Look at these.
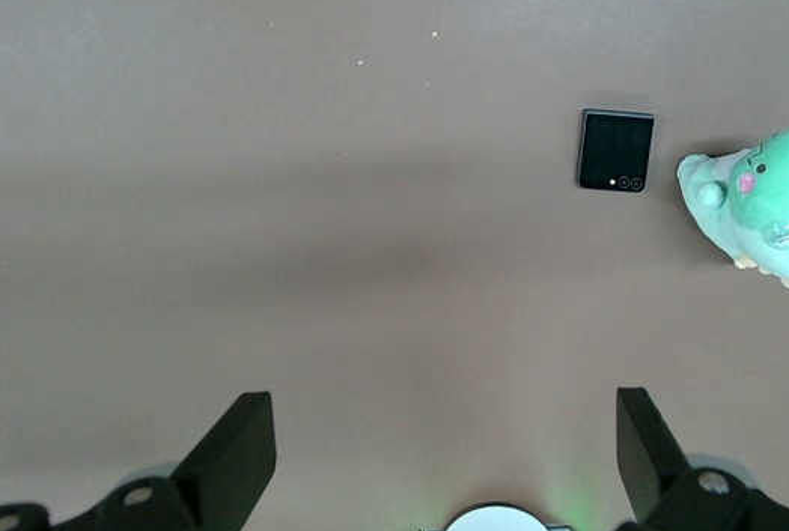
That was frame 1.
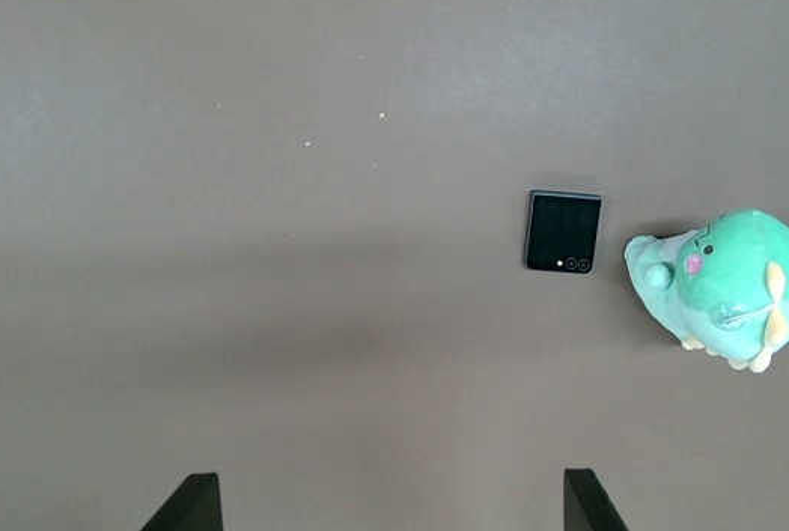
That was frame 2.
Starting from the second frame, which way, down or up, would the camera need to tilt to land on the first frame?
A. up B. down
B.

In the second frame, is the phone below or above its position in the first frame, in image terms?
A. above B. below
B.

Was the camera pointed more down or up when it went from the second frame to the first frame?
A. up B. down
B.

